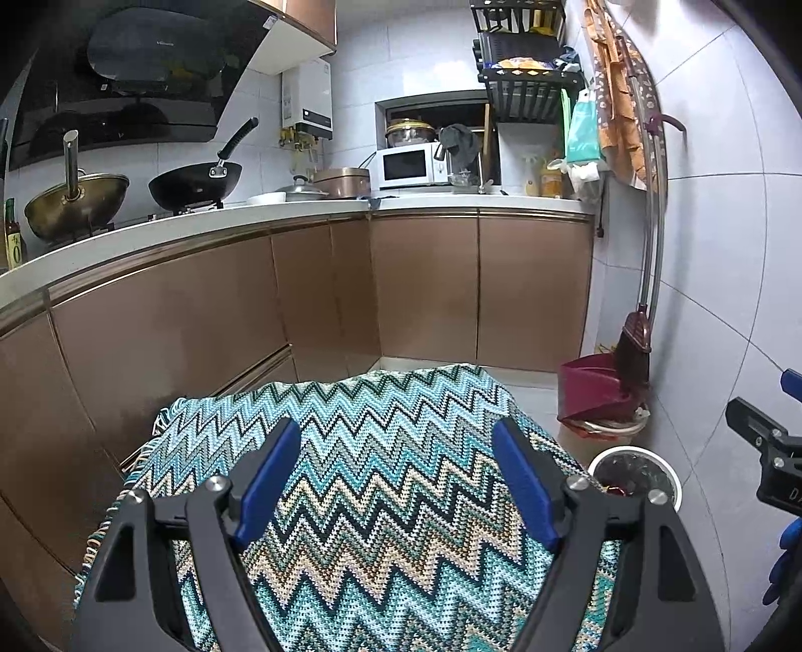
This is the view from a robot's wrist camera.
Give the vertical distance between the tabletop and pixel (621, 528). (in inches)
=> 8.1 inches
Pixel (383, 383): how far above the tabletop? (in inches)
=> 0.0 inches
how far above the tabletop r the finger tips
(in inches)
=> 7.6 inches
